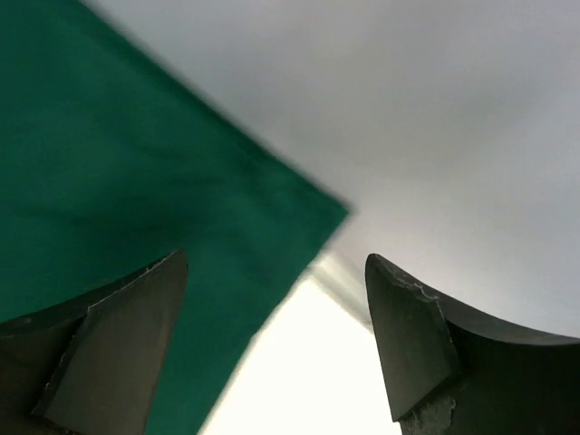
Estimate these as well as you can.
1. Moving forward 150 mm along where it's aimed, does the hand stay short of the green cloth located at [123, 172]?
no
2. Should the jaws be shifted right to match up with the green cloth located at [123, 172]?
no
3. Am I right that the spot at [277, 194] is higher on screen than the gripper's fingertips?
yes
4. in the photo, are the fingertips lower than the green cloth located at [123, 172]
yes
